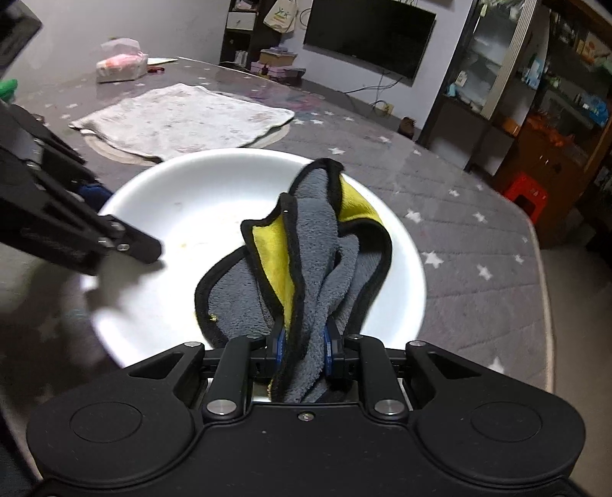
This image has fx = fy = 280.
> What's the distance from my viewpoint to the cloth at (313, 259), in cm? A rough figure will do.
14 cm
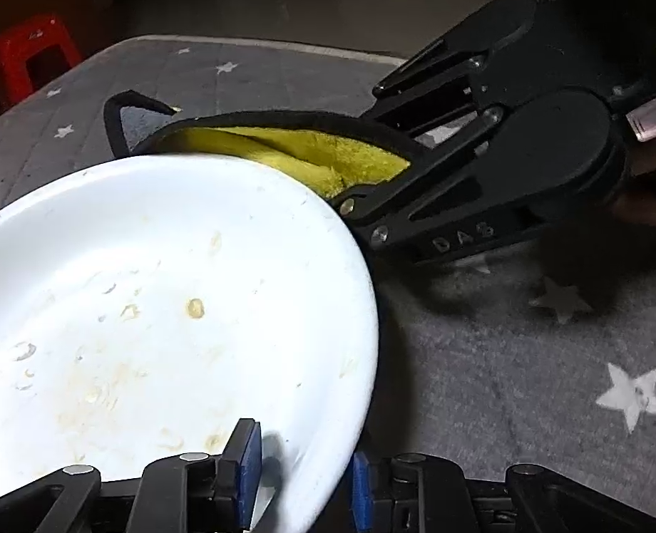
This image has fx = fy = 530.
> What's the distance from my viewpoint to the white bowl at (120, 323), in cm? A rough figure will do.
21 cm
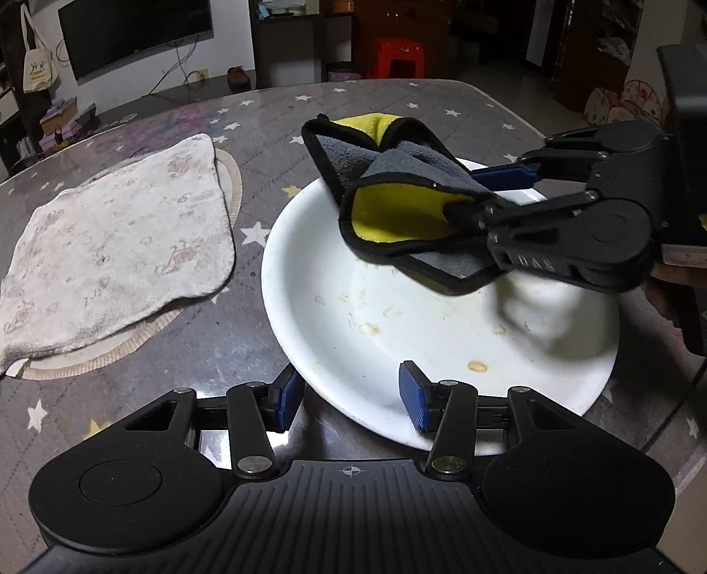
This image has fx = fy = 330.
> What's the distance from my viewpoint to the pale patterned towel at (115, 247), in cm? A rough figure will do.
25 cm
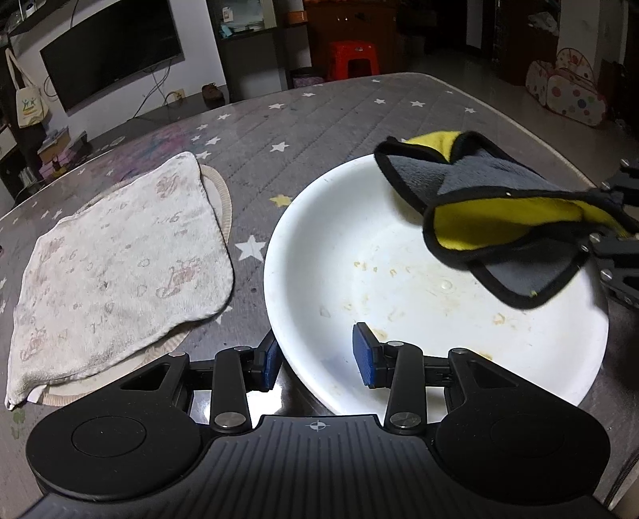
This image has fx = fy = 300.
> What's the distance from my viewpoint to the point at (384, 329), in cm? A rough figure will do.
17 cm
